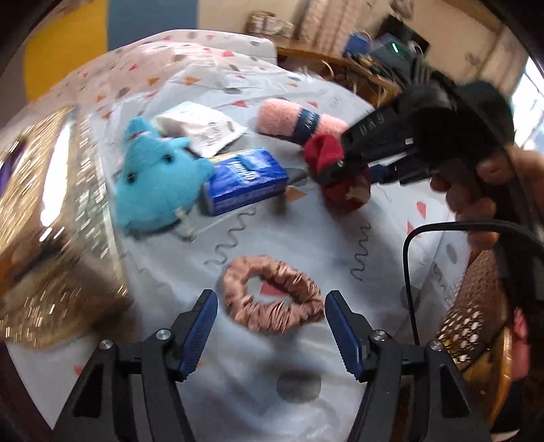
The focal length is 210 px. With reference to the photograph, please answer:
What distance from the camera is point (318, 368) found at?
125 mm

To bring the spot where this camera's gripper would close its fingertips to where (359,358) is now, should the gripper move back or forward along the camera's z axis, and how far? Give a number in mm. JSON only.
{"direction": "back", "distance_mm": 66}

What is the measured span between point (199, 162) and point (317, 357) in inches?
6.78

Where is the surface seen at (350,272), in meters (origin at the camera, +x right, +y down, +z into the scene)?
(0.070, 0.030, 0.171)

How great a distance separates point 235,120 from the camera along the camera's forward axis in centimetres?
26.0

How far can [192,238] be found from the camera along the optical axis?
6.31 inches

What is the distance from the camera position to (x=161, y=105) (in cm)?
23.8

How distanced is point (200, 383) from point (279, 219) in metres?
0.148

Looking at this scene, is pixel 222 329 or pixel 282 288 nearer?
pixel 222 329

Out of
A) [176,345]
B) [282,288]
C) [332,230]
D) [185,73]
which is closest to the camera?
[176,345]

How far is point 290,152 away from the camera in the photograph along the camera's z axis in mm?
241

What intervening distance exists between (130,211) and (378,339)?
0.543ft

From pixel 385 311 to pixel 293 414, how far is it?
0.115m

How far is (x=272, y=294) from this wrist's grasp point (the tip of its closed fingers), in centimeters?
2.0

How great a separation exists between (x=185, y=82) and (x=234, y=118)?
133 mm

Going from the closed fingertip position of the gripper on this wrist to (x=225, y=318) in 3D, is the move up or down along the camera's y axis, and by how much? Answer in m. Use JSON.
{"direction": "down", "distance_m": 0.021}

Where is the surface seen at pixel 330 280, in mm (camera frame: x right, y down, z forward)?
(49, 35, 163)

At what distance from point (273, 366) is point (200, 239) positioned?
0.364 ft

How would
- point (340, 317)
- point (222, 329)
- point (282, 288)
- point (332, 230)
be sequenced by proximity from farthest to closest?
point (332, 230) → point (282, 288) → point (222, 329) → point (340, 317)

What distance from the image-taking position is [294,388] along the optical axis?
11.6cm

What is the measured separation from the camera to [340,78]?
3.933 feet

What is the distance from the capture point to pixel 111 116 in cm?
22.1

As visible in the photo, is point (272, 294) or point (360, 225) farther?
point (360, 225)

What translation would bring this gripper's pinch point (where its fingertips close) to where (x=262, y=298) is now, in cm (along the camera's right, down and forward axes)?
(-0.5, 0.9, 1.6)

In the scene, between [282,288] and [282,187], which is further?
[282,187]

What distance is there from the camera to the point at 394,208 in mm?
228

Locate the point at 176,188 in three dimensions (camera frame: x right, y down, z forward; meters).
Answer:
(-0.066, -0.034, 0.134)
